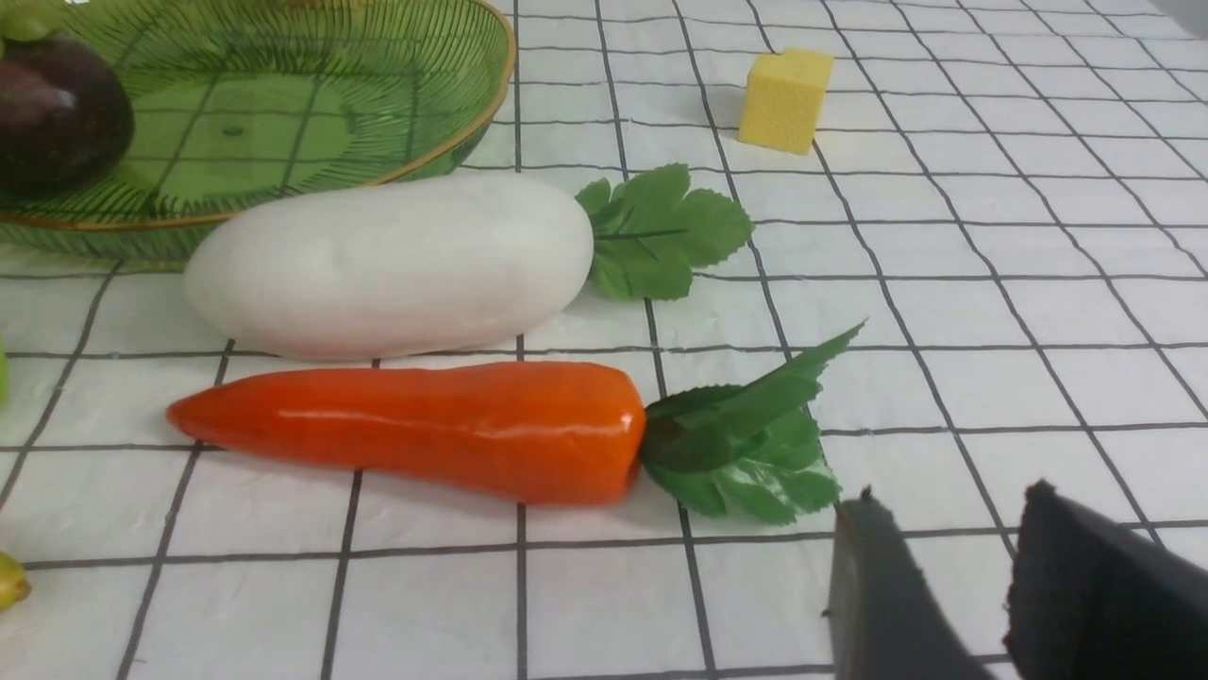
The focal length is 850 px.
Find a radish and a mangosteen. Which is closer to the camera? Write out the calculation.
Radish: pixel (426, 265), depth ≈ 27.0 cm
Mangosteen: pixel (64, 100), depth ≈ 32.4 cm
Compare the depths: 27.0 < 32.4
Closer: radish
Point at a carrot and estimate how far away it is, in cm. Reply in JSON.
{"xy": [534, 433], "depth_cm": 23.8}
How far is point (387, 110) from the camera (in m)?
0.417
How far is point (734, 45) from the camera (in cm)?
50.2
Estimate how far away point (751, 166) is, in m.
0.410
